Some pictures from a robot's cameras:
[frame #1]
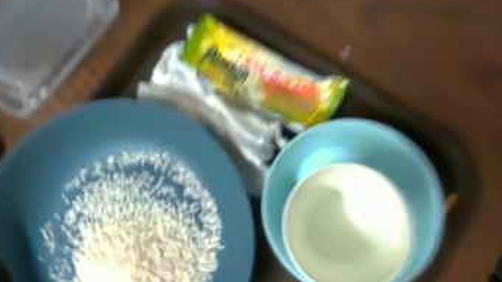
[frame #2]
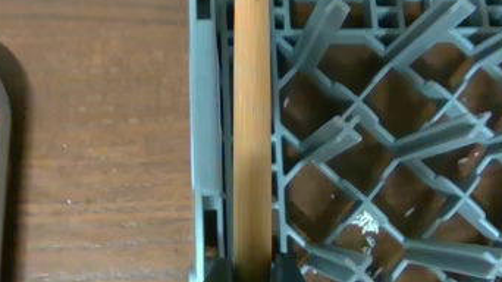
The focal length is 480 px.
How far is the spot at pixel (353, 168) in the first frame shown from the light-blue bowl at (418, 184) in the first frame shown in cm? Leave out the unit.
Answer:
6.6
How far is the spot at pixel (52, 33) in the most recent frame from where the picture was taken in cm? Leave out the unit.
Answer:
27.7
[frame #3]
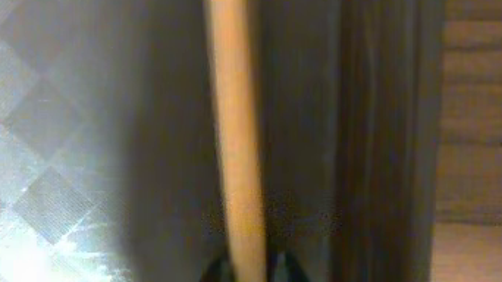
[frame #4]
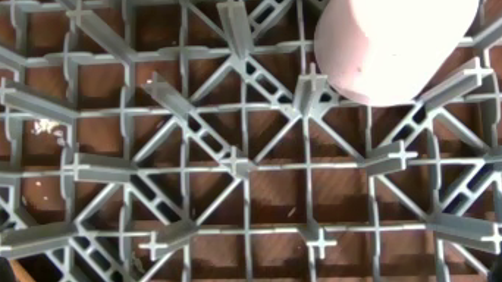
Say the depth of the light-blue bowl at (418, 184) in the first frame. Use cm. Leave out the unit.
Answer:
32.7
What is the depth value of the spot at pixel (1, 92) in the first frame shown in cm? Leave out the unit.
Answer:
41.5
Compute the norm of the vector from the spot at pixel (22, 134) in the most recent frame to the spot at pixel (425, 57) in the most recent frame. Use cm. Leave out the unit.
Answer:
25.0
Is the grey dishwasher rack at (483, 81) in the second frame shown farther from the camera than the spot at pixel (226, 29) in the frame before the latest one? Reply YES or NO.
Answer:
YES
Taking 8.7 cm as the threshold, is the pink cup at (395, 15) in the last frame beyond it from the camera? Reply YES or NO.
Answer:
YES
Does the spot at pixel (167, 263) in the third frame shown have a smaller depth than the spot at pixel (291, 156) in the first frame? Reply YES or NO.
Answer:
YES
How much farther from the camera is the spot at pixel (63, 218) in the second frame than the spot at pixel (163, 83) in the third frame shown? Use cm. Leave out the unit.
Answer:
16.6
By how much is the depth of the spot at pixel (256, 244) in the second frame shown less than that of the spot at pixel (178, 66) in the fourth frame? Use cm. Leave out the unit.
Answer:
21.4
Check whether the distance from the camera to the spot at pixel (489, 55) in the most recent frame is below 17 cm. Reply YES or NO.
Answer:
NO
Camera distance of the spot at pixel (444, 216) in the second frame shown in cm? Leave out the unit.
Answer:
25.4
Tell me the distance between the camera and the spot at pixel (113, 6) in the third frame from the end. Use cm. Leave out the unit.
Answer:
28.3
